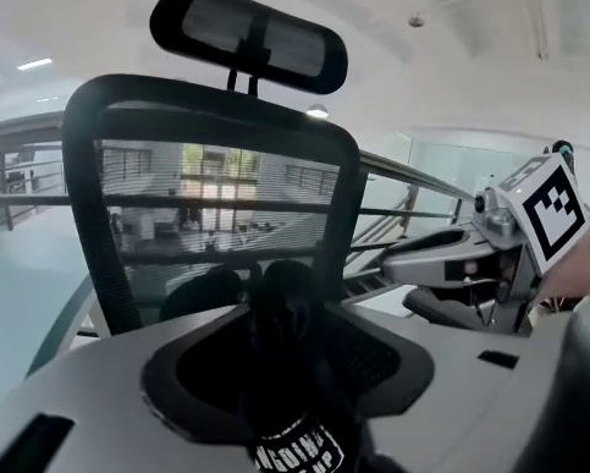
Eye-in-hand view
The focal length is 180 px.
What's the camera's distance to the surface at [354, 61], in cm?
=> It's about 297.3 cm away.
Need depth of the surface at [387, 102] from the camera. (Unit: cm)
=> It's 335.9 cm away.
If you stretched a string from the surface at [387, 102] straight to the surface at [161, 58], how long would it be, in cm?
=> Just about 531.6 cm.
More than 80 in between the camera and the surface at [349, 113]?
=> yep
